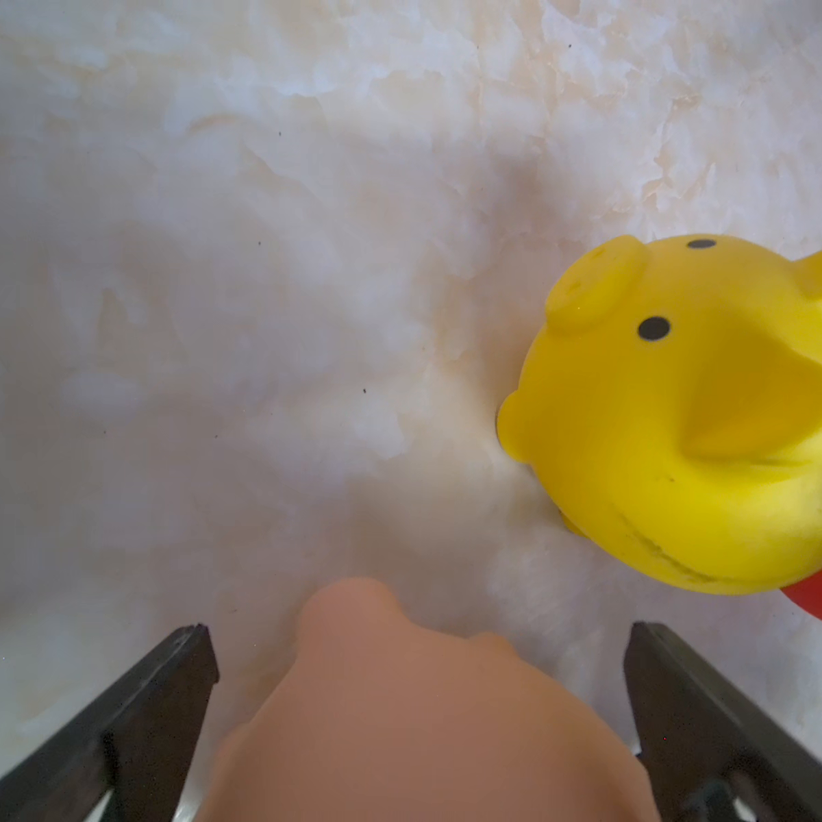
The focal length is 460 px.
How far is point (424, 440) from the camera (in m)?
0.171
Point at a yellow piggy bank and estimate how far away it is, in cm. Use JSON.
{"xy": [691, 415], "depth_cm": 11.3}
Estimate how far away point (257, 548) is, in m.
0.140
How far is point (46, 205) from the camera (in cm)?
11.9
